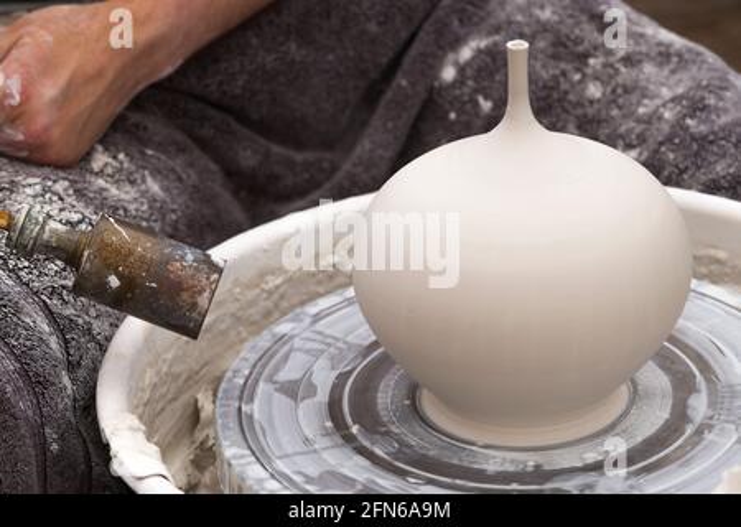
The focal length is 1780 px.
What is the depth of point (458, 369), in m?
0.93
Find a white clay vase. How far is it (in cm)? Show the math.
Position in the image: (532, 279)
Edge pixels: (496, 443), (526, 45)
Size in the image = sqrt((526 - 496)^2 + (443 - 45)^2) = 399 px
Real size ≈ 20.8 cm
Distance from the camera = focal length * real size / size in the image = 1780 * 20.8 / 399 = 92.8 cm
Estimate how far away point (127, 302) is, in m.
0.98
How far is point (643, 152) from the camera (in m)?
1.23
